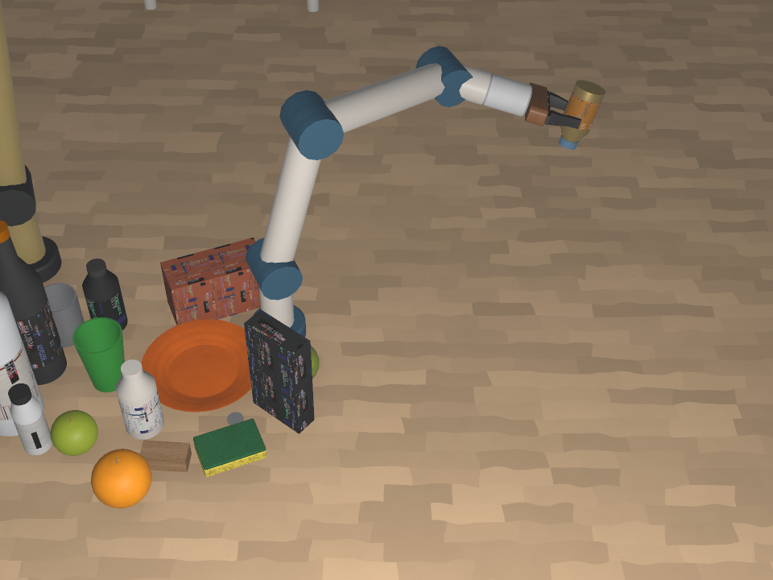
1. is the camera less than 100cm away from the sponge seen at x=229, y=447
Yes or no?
No.
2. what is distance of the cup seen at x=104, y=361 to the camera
158cm.
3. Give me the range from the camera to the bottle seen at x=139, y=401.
152cm.
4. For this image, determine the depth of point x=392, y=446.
158cm.
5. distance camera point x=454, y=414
162cm.
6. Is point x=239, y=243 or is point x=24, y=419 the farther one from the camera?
Point x=239, y=243.
